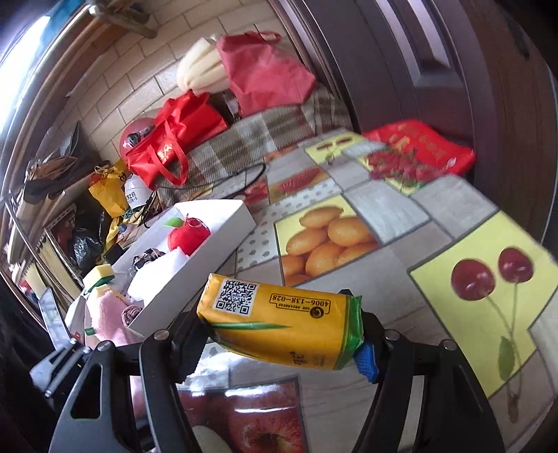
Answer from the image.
- camera depth of pixel [423, 235]: 6.1 inches
- camera depth of pixel [372, 86]: 20.1 inches
- camera depth of pixel [336, 230]: 8.6 inches
- camera depth of pixel [328, 126]: 22.8 inches
- camera depth of pixel [414, 152]: 17.9 inches
- camera depth of pixel [449, 138]: 15.3 inches
- camera range to pixel [127, 264]: 14.1 inches
